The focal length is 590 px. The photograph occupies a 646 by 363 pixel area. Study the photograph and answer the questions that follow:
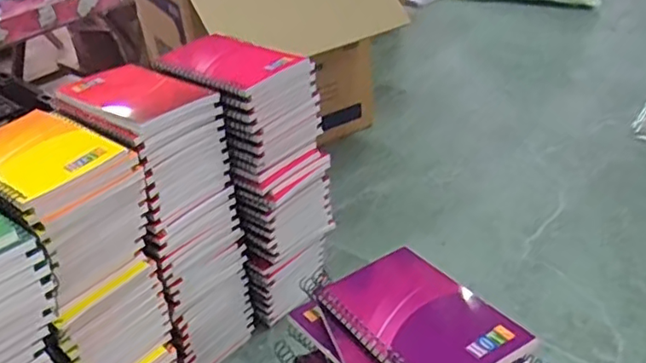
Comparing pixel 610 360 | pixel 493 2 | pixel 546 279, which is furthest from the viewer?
pixel 493 2

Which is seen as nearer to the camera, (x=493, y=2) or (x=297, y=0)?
(x=297, y=0)

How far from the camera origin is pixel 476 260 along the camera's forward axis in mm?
685

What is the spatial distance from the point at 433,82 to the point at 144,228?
38.75 inches

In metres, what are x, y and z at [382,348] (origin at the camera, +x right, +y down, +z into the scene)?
(0.036, 0.103, 0.365)

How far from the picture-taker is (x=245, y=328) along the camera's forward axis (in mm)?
636

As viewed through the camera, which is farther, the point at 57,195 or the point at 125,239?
the point at 125,239

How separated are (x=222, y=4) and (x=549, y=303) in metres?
0.716

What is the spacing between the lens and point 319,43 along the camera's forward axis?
0.985m

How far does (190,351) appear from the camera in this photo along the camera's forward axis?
1.887 ft

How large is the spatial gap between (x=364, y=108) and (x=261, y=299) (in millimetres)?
459

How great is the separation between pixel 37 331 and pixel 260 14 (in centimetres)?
72.9

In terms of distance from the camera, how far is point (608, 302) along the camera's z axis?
628 millimetres

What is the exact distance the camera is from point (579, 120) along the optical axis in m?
0.930

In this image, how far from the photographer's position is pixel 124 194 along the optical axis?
44.5 centimetres

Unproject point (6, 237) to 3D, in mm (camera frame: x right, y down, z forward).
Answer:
(-193, 34, 362)

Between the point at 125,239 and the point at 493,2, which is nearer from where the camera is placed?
the point at 125,239

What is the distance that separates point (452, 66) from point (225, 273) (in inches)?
34.13

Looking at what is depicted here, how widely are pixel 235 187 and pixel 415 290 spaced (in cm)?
21.8

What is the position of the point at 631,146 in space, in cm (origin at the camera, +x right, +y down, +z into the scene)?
(46.4, -5.2, 89.3)

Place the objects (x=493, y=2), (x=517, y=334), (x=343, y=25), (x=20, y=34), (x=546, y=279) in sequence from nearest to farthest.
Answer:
(x=517, y=334)
(x=546, y=279)
(x=343, y=25)
(x=493, y=2)
(x=20, y=34)

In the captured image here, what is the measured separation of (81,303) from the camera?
44.8 cm

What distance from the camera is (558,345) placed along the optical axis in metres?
0.592
